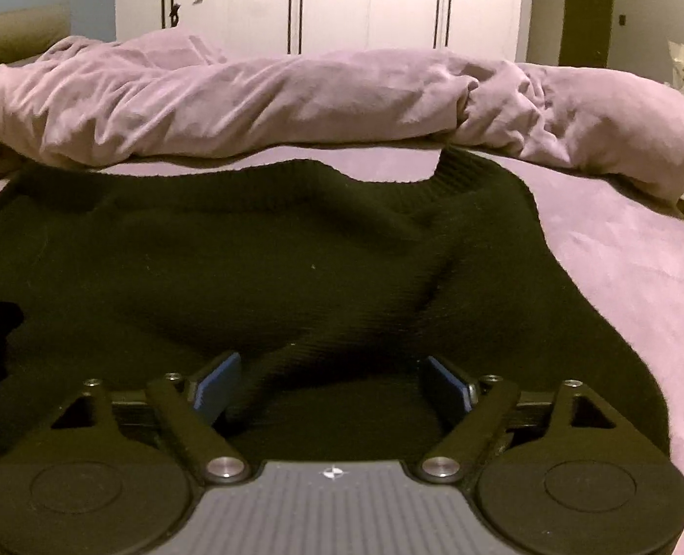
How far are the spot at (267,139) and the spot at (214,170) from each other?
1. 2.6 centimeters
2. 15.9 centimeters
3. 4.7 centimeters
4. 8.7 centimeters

4. 8.7 centimeters

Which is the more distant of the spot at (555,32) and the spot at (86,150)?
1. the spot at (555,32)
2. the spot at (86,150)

1. the spot at (555,32)

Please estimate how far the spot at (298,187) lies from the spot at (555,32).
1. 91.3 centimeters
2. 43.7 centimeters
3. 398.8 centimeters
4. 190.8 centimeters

3. 398.8 centimeters

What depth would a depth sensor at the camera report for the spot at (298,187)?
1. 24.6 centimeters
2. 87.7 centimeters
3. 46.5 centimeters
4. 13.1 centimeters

1. 24.6 centimeters

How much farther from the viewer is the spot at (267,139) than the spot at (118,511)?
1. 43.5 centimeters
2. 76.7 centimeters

1. 43.5 centimeters

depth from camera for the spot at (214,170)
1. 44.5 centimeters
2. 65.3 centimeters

1. 44.5 centimeters

